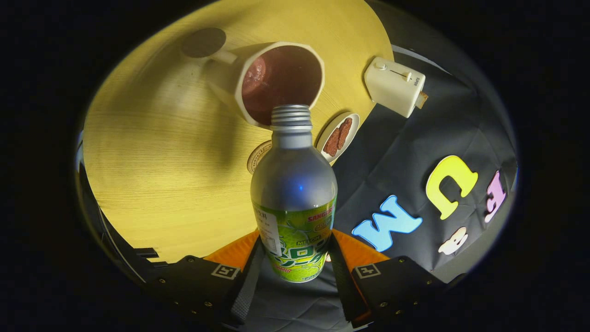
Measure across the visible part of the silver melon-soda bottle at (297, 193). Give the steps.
Physical size ≈ 5.6 cm
Edges: (251, 187), (335, 198)
Size in pixels = sqrt((335 - 251)^2 + (198 - 187)^2) = 85 px
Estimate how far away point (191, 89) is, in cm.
12.9
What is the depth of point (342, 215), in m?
0.757
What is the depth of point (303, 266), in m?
0.110
